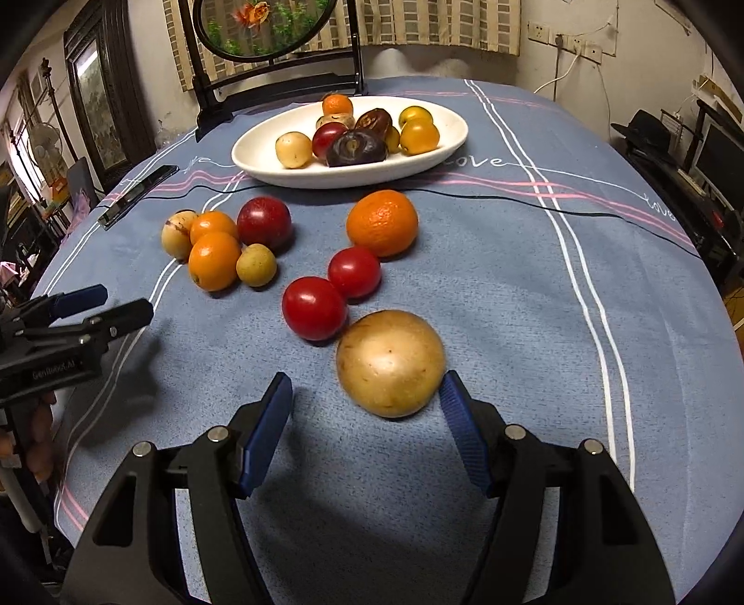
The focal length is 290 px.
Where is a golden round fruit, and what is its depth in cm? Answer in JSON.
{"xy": [391, 353], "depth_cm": 10.4}
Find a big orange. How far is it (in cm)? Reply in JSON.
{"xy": [383, 221], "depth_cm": 15.7}
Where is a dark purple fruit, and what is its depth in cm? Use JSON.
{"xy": [355, 148], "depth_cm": 19.7}
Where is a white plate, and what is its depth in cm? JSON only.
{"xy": [254, 154], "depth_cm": 27.6}
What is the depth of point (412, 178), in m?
0.230
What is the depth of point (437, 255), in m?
0.172
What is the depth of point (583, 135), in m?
0.295
